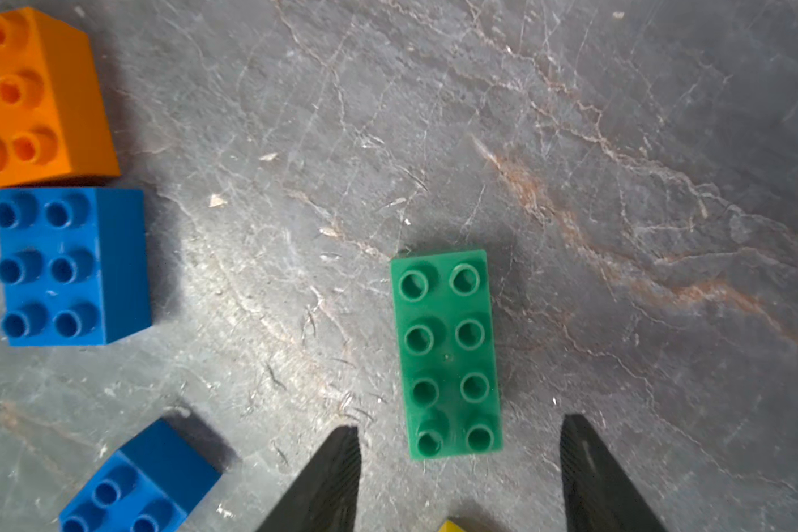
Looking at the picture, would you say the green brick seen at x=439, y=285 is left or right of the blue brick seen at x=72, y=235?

Right

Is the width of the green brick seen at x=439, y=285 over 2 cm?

Yes

